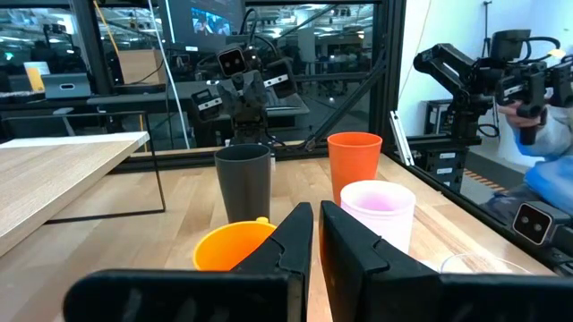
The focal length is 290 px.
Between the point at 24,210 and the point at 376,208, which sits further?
the point at 376,208

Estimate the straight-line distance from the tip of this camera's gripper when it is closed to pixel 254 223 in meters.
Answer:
0.197

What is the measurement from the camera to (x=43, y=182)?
27.0cm

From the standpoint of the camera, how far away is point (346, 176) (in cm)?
45.5

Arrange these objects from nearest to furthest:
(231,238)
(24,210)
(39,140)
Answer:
(24,210), (231,238), (39,140)

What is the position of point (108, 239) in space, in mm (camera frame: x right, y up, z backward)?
(-278, -116, -444)

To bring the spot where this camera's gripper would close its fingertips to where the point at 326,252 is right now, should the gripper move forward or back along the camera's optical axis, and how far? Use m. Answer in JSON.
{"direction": "back", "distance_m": 0.019}

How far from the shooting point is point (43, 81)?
1.578 metres

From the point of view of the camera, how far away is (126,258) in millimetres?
397

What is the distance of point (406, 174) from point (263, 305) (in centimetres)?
66.0

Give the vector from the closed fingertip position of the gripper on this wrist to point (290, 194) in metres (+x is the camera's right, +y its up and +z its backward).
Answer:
(-0.007, -0.040, -0.457)

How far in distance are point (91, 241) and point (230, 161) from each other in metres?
0.266

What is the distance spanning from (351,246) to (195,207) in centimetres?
50.3

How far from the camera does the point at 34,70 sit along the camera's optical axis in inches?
64.93

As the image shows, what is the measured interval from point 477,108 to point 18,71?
2.833m

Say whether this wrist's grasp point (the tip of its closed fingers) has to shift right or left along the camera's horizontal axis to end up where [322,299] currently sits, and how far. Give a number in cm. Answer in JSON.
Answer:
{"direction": "right", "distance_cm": 2.7}

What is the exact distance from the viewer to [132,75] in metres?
1.191

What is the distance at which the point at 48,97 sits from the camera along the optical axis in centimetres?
159.2

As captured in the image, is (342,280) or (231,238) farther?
(231,238)

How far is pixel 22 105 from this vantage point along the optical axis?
4.910 feet

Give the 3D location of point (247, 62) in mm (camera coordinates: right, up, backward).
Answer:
(-76, 187, -530)

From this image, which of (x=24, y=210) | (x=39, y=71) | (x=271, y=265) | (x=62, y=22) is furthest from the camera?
(x=62, y=22)

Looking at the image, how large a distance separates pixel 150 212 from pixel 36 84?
177.7cm

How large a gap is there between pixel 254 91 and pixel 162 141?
0.800 m

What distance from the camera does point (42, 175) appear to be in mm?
288

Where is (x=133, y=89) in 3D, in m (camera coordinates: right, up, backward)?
(-0.633, 0.304, -1.174)

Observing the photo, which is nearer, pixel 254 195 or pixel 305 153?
pixel 254 195
